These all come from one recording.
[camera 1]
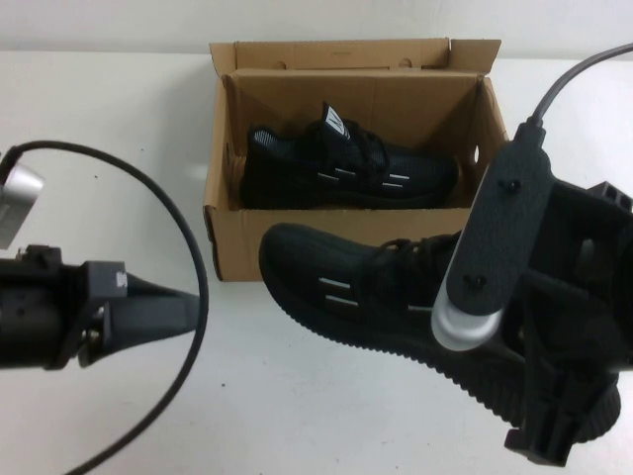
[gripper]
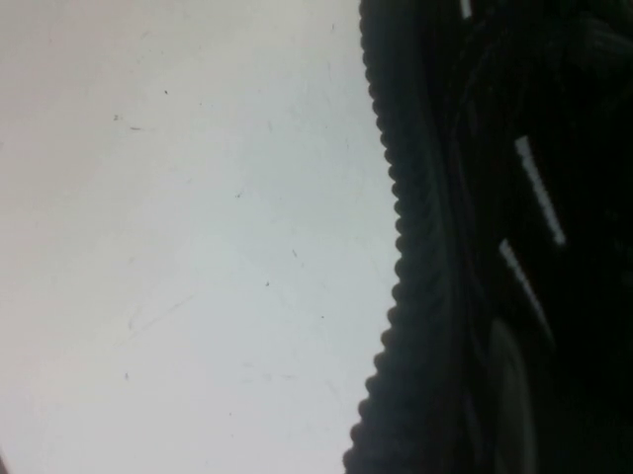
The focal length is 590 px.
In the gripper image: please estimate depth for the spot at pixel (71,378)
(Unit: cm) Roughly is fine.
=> 32 centimetres.
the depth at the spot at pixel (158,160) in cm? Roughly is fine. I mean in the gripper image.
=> 34 centimetres.
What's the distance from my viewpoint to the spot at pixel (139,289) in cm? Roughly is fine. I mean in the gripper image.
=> 33 centimetres.
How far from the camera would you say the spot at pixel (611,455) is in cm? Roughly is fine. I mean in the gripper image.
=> 10 centimetres.
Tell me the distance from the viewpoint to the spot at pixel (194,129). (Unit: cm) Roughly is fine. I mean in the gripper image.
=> 35 centimetres.
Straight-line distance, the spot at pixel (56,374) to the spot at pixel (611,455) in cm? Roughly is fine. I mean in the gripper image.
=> 29 centimetres.
